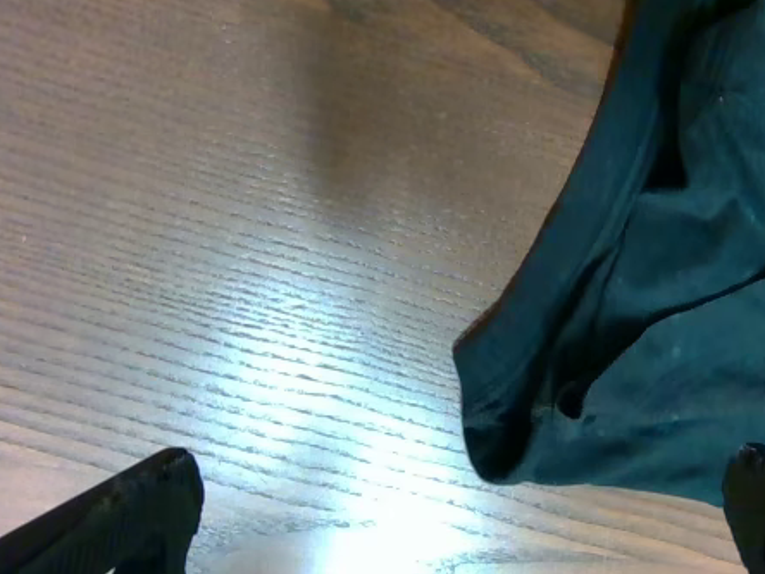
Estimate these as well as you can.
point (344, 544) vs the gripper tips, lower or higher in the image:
lower
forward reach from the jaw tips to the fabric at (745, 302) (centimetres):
13
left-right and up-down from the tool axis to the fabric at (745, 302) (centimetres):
right 11, down 4
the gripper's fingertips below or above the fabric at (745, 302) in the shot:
below
